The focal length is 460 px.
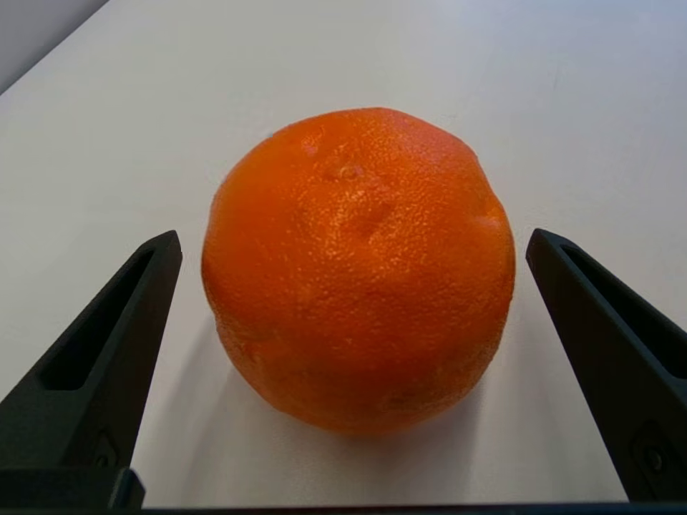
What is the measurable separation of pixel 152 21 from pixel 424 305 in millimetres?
267

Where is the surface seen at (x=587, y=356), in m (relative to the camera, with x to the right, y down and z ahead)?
(0.051, 0.021, 0.097)

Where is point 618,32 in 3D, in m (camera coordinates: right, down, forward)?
(0.145, -0.119, 0.249)

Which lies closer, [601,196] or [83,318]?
[83,318]

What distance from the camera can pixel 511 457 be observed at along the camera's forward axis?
128mm

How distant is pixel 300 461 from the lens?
127mm

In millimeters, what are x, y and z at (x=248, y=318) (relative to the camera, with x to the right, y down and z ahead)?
(-18, 12, 87)

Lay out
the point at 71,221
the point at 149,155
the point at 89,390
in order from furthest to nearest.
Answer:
the point at 149,155 > the point at 71,221 > the point at 89,390

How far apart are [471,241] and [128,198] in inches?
5.93

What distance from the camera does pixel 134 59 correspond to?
0.244 metres

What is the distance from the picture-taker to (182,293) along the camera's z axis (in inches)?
6.27

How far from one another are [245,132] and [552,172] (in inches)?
5.20

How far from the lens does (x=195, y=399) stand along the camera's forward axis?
13.7 centimetres

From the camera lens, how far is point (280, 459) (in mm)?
127

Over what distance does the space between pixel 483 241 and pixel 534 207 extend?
4.04 inches

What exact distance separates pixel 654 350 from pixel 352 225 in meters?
0.060

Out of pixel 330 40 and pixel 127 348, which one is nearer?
pixel 127 348

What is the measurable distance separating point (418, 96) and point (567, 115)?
6.6 centimetres

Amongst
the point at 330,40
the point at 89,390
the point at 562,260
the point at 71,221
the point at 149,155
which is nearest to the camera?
the point at 89,390

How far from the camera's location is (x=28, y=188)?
19.0 centimetres

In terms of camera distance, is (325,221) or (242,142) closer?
(325,221)

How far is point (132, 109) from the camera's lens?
0.717ft

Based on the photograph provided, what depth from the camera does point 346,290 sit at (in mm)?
81
